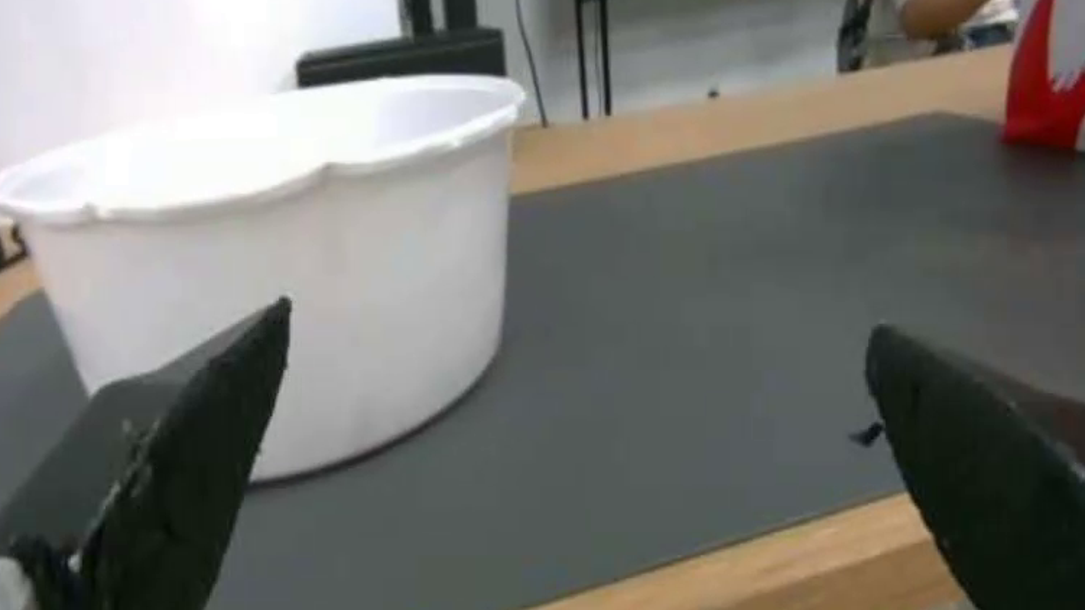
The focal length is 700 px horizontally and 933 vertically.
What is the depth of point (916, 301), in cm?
35.6
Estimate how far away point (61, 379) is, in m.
0.39
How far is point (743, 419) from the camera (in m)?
0.29
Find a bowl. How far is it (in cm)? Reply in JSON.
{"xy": [289, 234], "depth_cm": 24.7}
